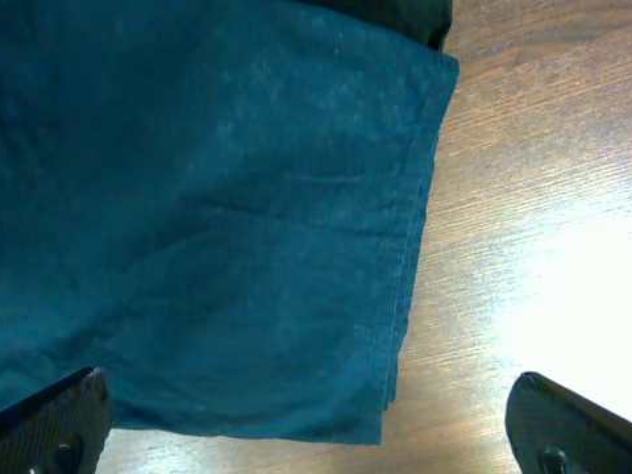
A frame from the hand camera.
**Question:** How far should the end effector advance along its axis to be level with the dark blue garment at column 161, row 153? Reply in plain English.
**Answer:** Approximately 208mm.

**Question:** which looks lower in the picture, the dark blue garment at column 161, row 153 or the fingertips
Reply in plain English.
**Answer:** The fingertips are lower in the picture.

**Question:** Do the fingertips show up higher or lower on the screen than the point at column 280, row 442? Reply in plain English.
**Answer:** In the photo, the fingertips appear higher than the point at column 280, row 442.

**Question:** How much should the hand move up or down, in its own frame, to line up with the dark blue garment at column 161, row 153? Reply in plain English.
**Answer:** 3mm up.

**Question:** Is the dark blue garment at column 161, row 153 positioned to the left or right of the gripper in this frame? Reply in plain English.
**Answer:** The dark blue garment at column 161, row 153? left.

